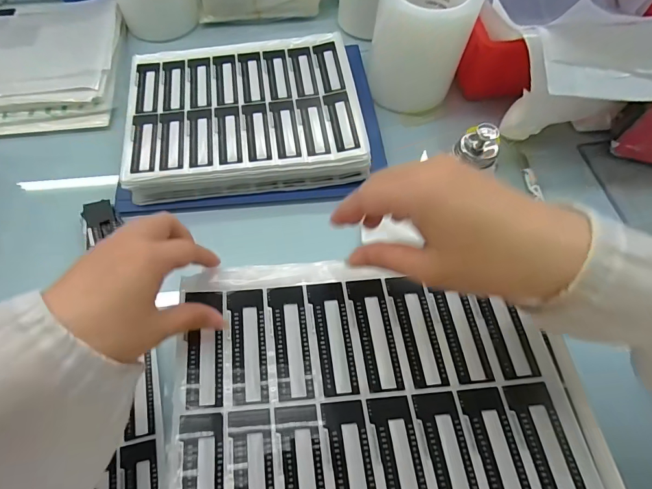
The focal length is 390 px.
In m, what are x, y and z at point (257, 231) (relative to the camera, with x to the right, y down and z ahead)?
(-0.086, -0.016, 0.480)

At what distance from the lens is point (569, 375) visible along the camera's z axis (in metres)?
0.30

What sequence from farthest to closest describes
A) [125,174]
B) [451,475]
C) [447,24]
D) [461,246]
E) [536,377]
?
[447,24] > [125,174] > [536,377] > [451,475] > [461,246]

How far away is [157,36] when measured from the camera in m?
0.57

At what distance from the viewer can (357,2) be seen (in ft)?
1.86

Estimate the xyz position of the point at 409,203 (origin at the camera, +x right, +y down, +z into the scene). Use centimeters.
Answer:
(4.4, -2.2, 21.6)

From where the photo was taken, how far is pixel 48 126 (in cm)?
46.9

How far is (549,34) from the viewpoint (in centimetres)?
40.6

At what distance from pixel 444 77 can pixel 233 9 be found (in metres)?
0.32

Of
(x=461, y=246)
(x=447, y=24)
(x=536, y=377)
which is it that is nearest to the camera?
(x=461, y=246)

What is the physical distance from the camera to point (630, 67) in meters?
0.43

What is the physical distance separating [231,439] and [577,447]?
227 millimetres

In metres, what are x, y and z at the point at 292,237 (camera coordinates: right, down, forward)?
(-0.043, -0.009, 0.489)

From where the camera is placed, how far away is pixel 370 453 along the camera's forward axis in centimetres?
26.6

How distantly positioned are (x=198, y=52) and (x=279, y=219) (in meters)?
0.24

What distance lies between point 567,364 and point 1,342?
354 millimetres

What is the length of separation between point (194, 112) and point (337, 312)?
0.978 feet

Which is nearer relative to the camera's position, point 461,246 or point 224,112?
point 461,246

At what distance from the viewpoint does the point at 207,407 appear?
26.7 cm

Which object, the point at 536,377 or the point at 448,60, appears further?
the point at 448,60

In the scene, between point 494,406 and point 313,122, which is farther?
point 313,122

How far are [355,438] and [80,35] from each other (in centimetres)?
61.2

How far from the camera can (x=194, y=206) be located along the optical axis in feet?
1.45
